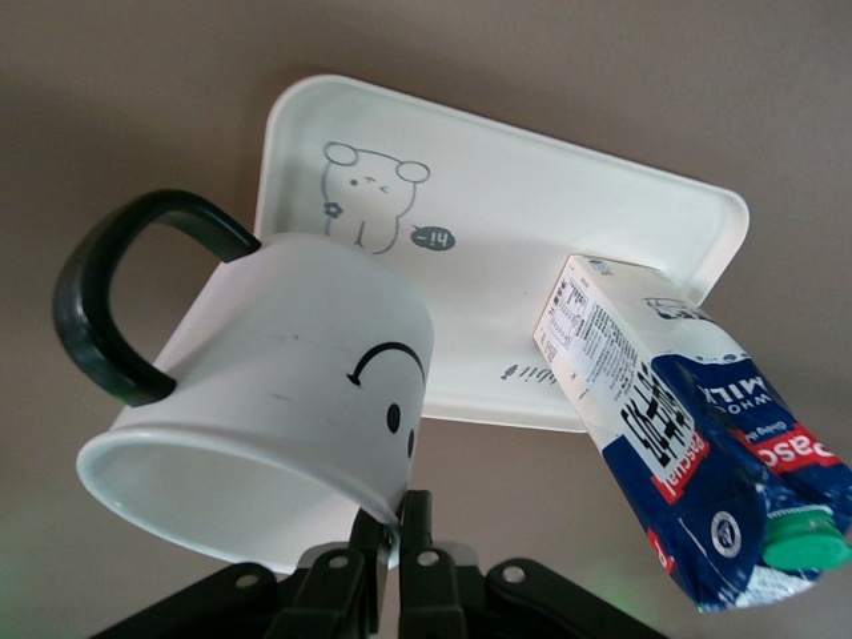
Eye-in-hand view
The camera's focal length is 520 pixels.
As the crow flies, the green cap seen at 806,539 to the cup seen at 270,425 is 8 inches.
The estimated width of the cup is 4 inches.
The tray has a depth from the camera of 12 inches.
The estimated depth of the green cap from the camera is 8 inches.
